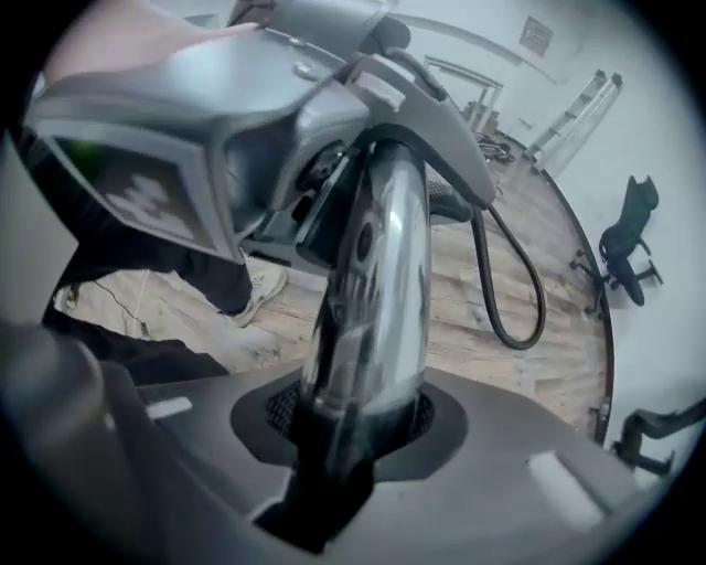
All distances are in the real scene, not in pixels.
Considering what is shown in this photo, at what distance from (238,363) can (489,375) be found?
2.985ft

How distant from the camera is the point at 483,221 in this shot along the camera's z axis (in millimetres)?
791

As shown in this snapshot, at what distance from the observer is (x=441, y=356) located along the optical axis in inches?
20.57

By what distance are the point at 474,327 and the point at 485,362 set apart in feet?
0.483

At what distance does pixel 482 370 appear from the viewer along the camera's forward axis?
0.496m

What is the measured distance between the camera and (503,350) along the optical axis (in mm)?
523

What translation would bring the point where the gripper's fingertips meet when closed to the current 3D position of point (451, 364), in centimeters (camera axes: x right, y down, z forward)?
(35.6, 25.5, 40.4)

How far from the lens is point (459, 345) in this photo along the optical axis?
1.773ft

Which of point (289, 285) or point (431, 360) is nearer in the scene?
point (431, 360)

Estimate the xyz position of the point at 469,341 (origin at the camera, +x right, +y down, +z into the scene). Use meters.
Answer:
(0.442, 0.242, 0.546)

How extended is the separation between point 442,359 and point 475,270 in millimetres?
425

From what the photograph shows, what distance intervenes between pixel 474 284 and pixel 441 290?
0.177m

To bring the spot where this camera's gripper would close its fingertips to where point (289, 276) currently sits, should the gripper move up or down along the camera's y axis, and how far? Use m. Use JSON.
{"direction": "up", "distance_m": 0.061}

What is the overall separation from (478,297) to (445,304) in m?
0.173

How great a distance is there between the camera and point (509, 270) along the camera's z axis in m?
0.673

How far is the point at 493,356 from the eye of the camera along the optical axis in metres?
0.515

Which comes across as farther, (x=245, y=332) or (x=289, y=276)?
(x=289, y=276)

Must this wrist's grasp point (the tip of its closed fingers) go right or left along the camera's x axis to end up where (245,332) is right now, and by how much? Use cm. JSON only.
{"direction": "left", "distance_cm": 36.7}

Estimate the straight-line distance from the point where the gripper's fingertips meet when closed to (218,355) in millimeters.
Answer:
625

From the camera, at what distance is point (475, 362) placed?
0.511 meters

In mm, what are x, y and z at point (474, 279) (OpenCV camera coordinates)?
(532, 6, 645)

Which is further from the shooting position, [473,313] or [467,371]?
[473,313]

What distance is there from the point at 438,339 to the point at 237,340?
710 mm

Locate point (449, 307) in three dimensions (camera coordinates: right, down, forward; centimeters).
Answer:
(37.3, 11.3, 59.8)

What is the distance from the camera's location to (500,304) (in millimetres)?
603
